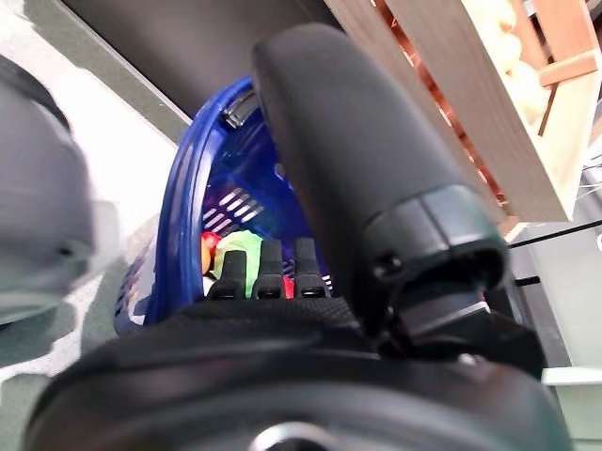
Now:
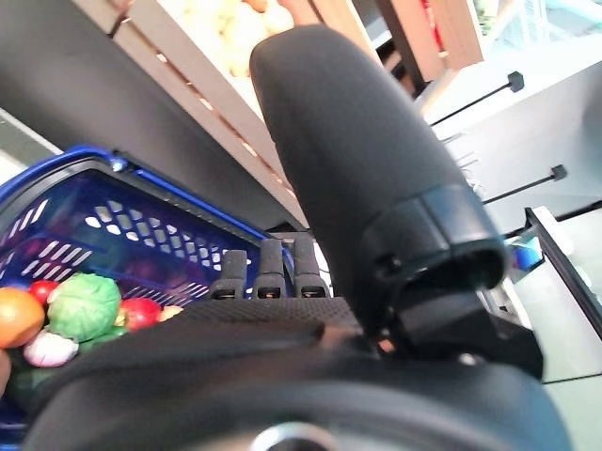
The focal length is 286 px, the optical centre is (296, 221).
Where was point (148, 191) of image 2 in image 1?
hidden
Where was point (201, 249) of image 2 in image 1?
hidden
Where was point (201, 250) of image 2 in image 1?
hidden
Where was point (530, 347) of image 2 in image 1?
on the gripper
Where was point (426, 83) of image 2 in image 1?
out of view
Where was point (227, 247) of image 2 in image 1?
hidden
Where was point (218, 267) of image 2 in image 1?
hidden
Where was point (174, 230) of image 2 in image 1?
hidden
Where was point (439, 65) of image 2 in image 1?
out of view
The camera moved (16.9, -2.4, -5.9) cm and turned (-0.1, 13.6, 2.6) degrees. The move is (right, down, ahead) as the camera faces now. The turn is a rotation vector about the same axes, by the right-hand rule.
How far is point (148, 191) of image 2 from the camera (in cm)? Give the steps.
Match in image 1: hidden, so can't triangulate
Depth by eye ≈ 37.3 cm
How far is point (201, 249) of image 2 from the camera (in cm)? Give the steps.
Match in image 1: hidden, so can't triangulate
Depth by eye ≈ 49.1 cm
